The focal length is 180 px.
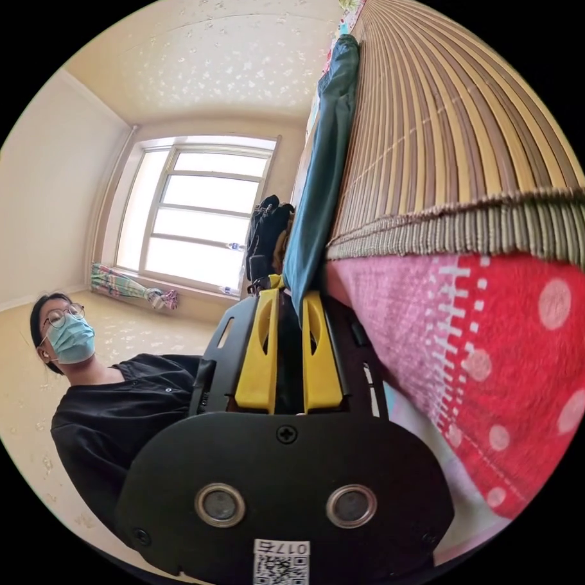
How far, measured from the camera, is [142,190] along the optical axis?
1671mm

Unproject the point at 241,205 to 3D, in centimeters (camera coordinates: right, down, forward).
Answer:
(-55.5, -96.0, 182.6)

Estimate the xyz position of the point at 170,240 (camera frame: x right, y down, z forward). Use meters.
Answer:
(-1.444, -0.627, 1.808)

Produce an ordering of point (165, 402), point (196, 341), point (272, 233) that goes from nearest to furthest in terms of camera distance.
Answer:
point (165, 402)
point (272, 233)
point (196, 341)

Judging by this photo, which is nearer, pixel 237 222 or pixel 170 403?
pixel 170 403

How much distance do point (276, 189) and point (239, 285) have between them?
1063mm

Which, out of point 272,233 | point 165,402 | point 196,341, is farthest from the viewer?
point 196,341

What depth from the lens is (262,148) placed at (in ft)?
5.50

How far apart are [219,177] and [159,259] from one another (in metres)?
1.22

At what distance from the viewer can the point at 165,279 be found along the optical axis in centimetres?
182.7

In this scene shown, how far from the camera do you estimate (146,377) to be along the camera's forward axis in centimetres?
33.5

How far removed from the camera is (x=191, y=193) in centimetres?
175.2

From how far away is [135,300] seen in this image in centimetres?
165.0

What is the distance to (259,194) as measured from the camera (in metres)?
1.74

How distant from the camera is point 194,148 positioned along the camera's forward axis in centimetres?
162.4

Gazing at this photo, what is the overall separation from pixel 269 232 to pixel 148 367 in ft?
2.01

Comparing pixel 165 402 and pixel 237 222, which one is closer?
pixel 165 402

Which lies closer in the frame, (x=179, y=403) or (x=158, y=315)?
(x=179, y=403)

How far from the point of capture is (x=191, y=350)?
4.074 ft

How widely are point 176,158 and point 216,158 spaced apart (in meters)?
0.57

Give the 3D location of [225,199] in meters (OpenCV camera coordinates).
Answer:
(-0.751, -1.051, 1.800)

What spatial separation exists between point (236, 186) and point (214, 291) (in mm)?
1211

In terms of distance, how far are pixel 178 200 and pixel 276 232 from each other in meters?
1.89
